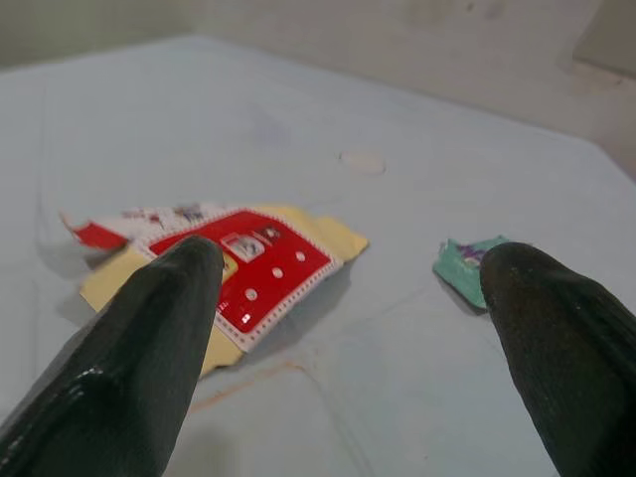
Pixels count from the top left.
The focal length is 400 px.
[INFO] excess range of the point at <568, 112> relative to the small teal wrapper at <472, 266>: 563 millimeters
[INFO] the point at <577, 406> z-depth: 67 millimeters
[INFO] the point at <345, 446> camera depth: 167 millimeters
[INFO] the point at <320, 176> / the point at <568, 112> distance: 748 millimeters
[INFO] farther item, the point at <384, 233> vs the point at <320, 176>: The point at <320, 176>
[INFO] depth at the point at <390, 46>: 838 millimeters
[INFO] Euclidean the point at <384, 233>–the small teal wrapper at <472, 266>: 68 millimeters
